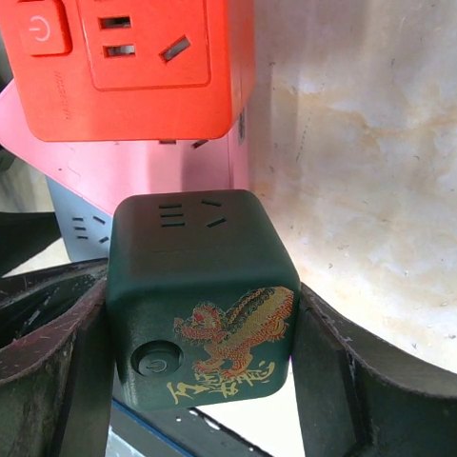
Q1. From the viewpoint of someone looking back toward the camera, is the orange-red cube socket on their left or right?
Options: right | left
A1. right

Q2. If this photo were flipped top-to-bottom, on which side of centre would the orange-red cube socket be: right or left?
Options: left | right
A2. left

